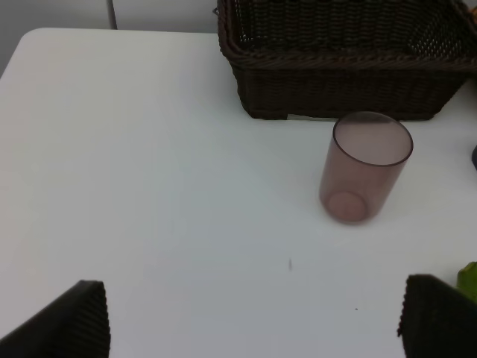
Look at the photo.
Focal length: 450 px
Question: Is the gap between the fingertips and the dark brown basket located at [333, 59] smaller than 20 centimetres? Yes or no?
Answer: No.

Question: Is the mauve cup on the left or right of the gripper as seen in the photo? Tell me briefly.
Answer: Right, as far as I can tell.

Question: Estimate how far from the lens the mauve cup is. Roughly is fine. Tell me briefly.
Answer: Around 42 centimetres.

